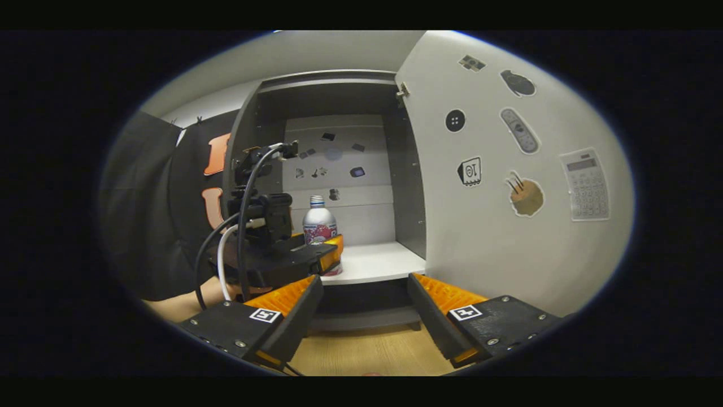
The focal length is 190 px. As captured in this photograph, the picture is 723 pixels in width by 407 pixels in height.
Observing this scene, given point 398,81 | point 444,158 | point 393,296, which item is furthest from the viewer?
point 393,296

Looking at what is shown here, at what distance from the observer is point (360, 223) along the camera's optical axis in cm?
63.7

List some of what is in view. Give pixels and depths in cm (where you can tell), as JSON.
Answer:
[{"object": "cabinet door", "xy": [508, 170], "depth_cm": 12.9}, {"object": "bottle", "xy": [318, 225], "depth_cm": 35.2}, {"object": "shelf", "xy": [378, 263], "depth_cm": 42.3}, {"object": "wooden tabletop", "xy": [367, 351]}]

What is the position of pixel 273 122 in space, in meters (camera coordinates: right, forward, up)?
(-0.289, 0.472, 0.315)

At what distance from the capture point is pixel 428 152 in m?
0.295

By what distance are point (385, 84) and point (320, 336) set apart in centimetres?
92.1

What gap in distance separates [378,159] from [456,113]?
18.19 inches

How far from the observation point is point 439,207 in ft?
0.930

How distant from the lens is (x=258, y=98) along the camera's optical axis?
1.078 ft

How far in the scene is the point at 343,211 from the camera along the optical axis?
62.8 centimetres

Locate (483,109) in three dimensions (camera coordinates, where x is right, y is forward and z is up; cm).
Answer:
(13.6, 13.6, 12.5)

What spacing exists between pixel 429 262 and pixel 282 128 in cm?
66.8

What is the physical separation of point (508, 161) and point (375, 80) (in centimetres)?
44.8

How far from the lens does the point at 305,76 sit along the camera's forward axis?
0.353m

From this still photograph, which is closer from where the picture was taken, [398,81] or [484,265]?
[484,265]

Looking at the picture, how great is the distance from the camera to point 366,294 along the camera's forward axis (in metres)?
0.607

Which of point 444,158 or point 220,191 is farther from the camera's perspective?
point 220,191

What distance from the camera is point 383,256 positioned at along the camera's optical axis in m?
0.468
